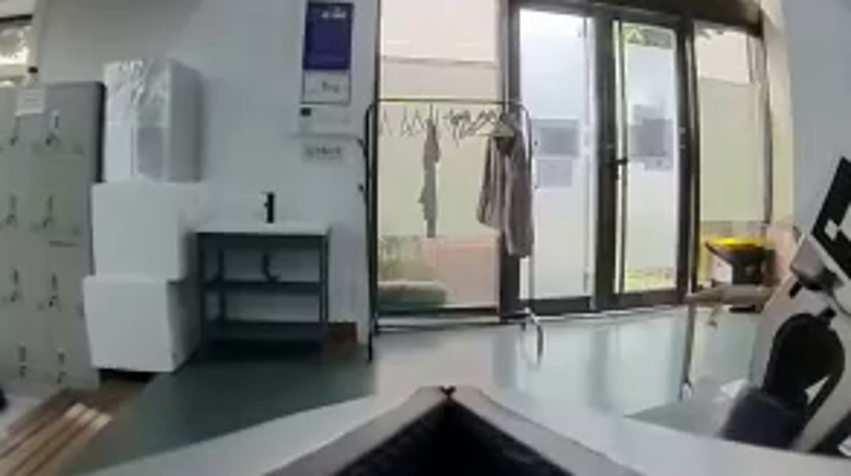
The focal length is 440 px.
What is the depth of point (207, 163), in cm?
238.7
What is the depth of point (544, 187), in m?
3.02
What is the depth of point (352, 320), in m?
2.55
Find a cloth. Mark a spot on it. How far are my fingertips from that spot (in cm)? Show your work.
Where the fingertips would meet: pixel (472, 377), depth ≈ 11.0 cm
Cloth: pixel (503, 207), depth ≈ 269.3 cm
Ahead = object depth - fingertip depth = 269.3 - 11.0 = 258.3 cm
Right of the fingertips ≈ 37.3 cm
Down from the fingertips ≈ 14.1 cm
Total distance = √(ahead² + right² + down²) = √(258.3² + 37.3² + 14.1²) = 261.4 cm
